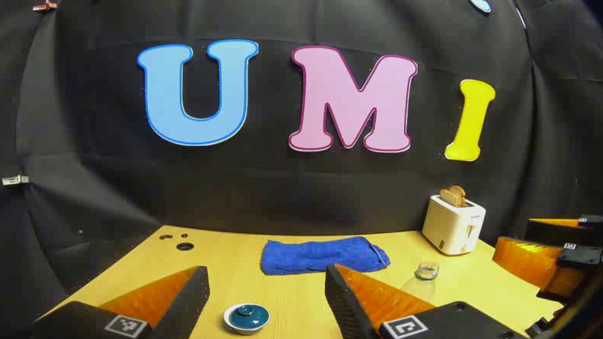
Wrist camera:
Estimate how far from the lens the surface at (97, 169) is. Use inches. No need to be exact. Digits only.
24

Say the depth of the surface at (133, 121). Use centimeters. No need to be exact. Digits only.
58

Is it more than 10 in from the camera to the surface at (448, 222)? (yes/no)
Yes

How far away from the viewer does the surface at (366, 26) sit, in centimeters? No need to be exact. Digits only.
55

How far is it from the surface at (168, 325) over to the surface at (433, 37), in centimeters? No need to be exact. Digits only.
86

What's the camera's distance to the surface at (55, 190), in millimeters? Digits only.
505

